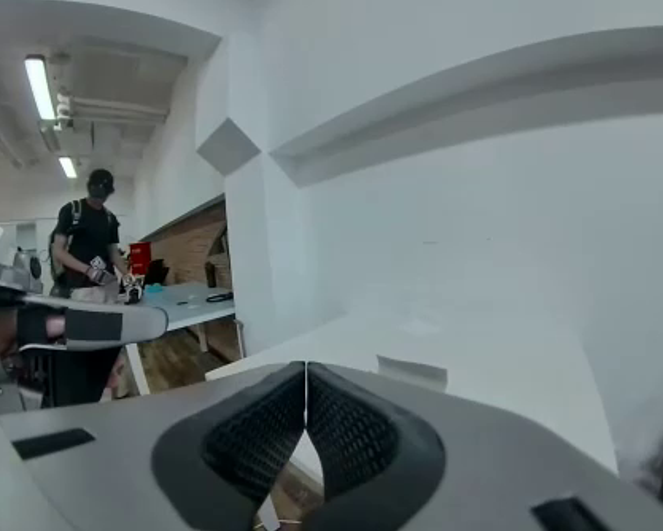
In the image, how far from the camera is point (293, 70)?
2.538ft

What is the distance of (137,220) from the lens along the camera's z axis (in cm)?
410.7

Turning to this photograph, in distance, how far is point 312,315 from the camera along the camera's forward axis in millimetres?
1144

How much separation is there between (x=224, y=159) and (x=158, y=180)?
241.5 centimetres

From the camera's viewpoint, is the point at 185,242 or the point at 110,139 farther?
the point at 110,139

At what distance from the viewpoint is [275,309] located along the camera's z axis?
1014 mm

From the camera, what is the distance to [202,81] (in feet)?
3.162

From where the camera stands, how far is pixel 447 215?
68.2cm

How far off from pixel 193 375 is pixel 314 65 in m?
2.362

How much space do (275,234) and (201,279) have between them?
1.593m

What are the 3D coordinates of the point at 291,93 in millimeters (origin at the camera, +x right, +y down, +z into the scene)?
(-150, -679, 798)

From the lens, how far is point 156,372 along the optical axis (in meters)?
1.874

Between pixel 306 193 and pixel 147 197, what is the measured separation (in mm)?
3708

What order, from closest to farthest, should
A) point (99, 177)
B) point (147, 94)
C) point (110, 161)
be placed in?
point (99, 177)
point (147, 94)
point (110, 161)

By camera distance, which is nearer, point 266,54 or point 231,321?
point 266,54

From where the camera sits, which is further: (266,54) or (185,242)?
(185,242)

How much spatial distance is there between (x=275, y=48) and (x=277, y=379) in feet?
4.185

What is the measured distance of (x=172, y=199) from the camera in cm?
217.3

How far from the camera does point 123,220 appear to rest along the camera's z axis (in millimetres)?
3950

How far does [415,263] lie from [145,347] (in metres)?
3.163

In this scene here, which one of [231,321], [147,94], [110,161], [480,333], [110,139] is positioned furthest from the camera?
[110,161]

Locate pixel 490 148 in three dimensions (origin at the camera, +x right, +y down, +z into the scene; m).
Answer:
(0.452, -0.316, 0.563)

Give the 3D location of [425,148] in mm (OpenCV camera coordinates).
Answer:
(302, -364, 684)
